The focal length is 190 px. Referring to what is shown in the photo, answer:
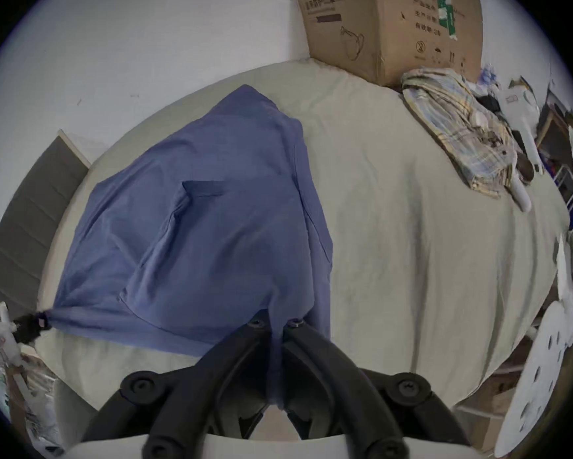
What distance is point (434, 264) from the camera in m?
0.145

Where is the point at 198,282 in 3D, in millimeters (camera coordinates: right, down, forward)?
(-86, 52, 167)

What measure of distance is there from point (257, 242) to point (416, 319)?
165 millimetres

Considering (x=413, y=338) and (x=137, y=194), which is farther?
(x=137, y=194)

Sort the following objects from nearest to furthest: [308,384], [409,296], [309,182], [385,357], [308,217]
[308,384], [385,357], [409,296], [308,217], [309,182]

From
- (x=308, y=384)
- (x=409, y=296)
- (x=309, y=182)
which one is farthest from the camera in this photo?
(x=309, y=182)

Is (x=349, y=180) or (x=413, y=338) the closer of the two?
(x=413, y=338)

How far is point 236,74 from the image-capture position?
0.697 meters

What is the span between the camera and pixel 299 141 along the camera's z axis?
0.239 meters

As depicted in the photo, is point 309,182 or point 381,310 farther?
point 309,182

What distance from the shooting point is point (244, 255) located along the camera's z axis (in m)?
0.176

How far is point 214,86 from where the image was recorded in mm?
629

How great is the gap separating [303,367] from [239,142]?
0.968 feet

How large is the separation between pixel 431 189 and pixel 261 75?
28.65 inches

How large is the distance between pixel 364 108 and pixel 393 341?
382 mm

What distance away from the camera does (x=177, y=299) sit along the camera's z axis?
0.160 meters

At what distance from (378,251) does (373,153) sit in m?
0.147

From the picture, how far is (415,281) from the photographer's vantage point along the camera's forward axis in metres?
0.142

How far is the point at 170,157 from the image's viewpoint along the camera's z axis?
0.996 feet

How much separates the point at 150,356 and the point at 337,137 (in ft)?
1.271

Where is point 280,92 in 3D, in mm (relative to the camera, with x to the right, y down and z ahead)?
(-12, -356, 404)

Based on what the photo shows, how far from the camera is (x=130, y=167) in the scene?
1.068 ft

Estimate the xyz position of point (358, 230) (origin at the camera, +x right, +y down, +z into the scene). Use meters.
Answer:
(0.071, 0.001, 0.179)
